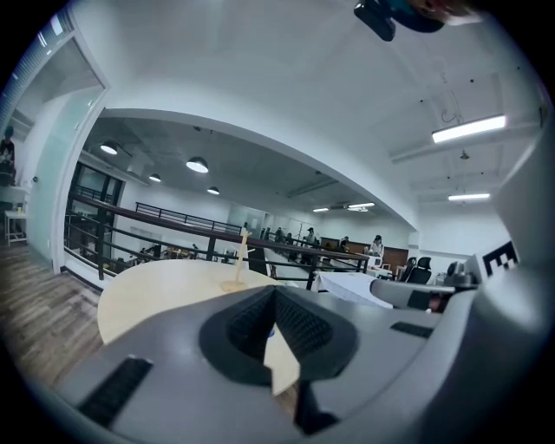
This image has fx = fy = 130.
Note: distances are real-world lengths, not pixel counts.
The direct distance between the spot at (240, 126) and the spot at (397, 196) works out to 3.8m.
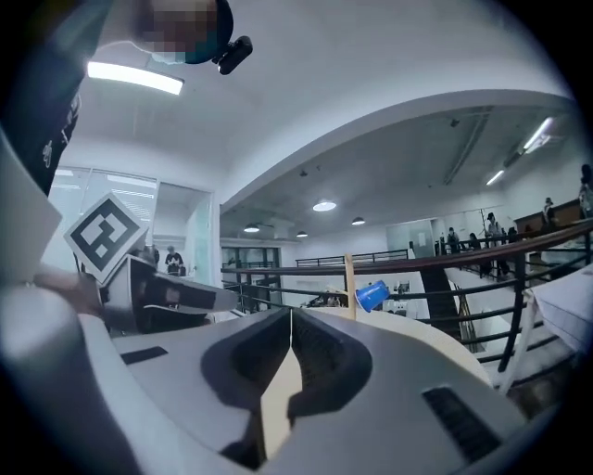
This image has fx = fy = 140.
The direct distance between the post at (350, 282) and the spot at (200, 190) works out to 2.6m.
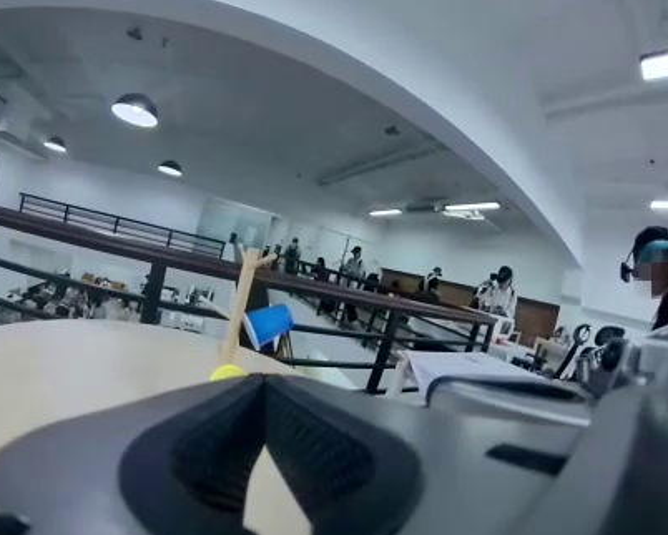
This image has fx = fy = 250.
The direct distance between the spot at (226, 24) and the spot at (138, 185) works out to 5.4m.
